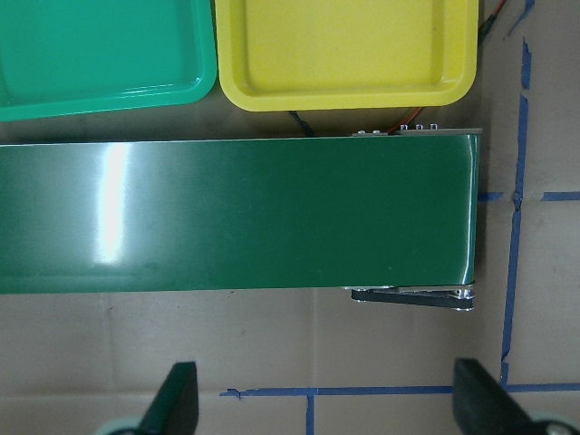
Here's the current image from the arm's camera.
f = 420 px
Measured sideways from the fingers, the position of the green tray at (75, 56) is 24.7 centimetres left.
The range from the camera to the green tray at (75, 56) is 45.1 centimetres.
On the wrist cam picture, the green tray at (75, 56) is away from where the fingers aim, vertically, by 20.4 centimetres up.
